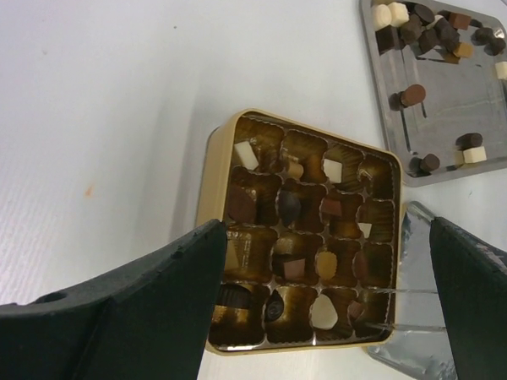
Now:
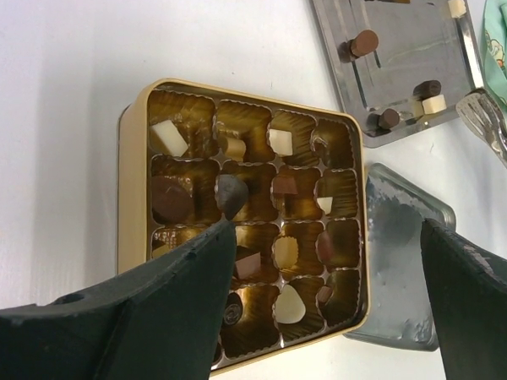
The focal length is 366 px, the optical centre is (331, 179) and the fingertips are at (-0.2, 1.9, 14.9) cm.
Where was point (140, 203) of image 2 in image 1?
[219, 202]
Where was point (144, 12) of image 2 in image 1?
[240, 57]
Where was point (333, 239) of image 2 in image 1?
[368, 262]
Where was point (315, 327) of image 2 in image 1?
[344, 335]
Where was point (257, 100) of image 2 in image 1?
[317, 132]
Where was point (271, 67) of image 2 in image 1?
[330, 109]
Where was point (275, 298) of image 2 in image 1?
[313, 301]
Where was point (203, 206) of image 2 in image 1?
[263, 213]
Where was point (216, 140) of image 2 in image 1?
[281, 161]
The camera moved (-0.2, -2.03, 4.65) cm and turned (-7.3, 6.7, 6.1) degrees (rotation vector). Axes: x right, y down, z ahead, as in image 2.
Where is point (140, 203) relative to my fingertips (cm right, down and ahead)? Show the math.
Match in image 1: (219, 202)
Lens distortion: small
Corrected for the turn = (219, 202) rotated by (7.3, -6.7, -6.1) degrees = (171, 170)
Disparity in y = 170 - 203 = -33 px
Pixels from centre = 170 - 179 = -9 px
Depth = (focal length * move down - pixels from centre * move ahead) / disparity = (366 * (-2.03) - (-9) * 4.65) / (-33) = (-742.98 - (-41.85)) / (-33) = -701.13 / (-33) = 21.2 cm
Right of the camera = (x - centre x) * depth / focal length = (140 - 331) * 21.2 / 366 = -11.1 cm
Down from the camera = (y - centre y) * depth / focal length = (203 - 179) * 21.2 / 366 = 1.4 cm
From the fingertips = (right, down, depth) - fingertips = (-11.1, 1.4, 21.2) - (-0.2, 1.9, 14.9) = (-10.9, -0.5, 6.3) cm
Between the fingers? no
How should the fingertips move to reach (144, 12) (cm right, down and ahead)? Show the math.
Match in image 1: (240, 57)
Lens distortion: small
Corrected for the turn = (240, 57) rotated by (7.3, -6.7, -6.1) degrees = (170, 10)
Disparity in x = 170 - 144 = 26 px
Pixels from centre = 170 - 331 = -161 px
Depth = (focal length * move right - pixels from centre * move ahead) / disparity = (366 * (-0.2) - (-161) * 4.65) / 26 = (-73.2 - (-748.65)) / 26 = 675.45 / 26 = 26.0 cm
Right of the camera ≈ -13.4 cm
Down from the camera ≈ -12.0 cm
From the fingertips = (right, down, depth) - fingertips = (-13.4, -12.0, 26.0) - (-0.2, 1.9, 14.9) = (-13.2, -13.9, 11.1) cm
Between the fingers? no
